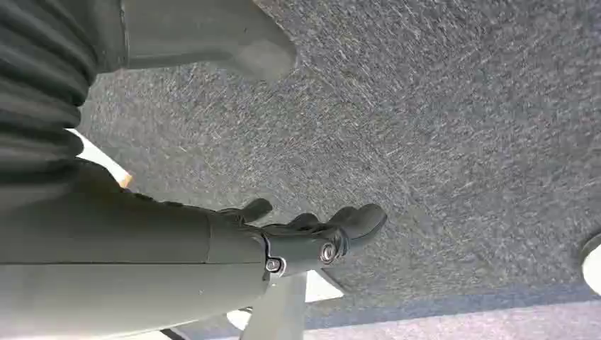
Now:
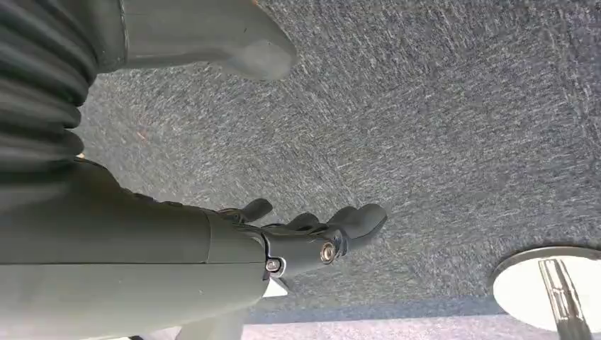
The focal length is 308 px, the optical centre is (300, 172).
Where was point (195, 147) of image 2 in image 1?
[236, 153]
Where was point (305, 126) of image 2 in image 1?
[348, 115]
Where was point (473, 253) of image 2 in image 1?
[553, 233]
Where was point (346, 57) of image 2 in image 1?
[386, 33]
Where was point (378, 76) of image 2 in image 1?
[424, 48]
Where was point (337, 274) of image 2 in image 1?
[395, 270]
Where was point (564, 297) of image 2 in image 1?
out of view
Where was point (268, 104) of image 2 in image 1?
[307, 97]
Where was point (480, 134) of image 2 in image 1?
[550, 94]
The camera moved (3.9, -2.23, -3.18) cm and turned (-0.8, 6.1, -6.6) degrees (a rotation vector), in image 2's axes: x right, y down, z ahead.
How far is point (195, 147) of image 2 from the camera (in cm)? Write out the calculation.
In image 1: (236, 153)
Lens distortion: small
Without the rotation = (236, 153) rotated by (0.8, -6.1, 6.6) degrees = (204, 139)
Shift in x = 204 - 195 = 9 px, too small to triangulate
Depth by eye ≈ 95.5 cm
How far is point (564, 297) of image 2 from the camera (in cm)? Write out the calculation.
In image 1: out of view, so can't triangulate
Depth by eye ≈ 74.7 cm
